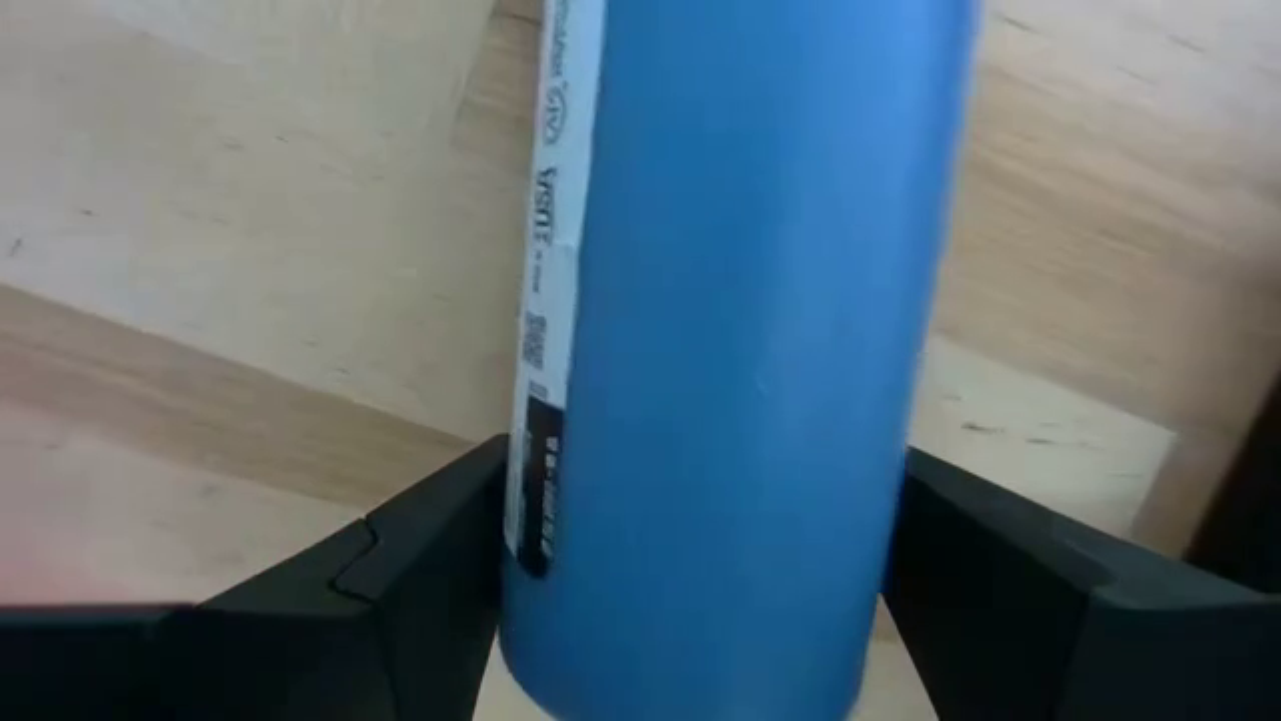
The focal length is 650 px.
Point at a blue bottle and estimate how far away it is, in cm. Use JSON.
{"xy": [731, 343], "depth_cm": 6.7}
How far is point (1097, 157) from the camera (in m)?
0.113
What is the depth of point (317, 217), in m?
0.109
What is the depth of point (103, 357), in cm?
11.0
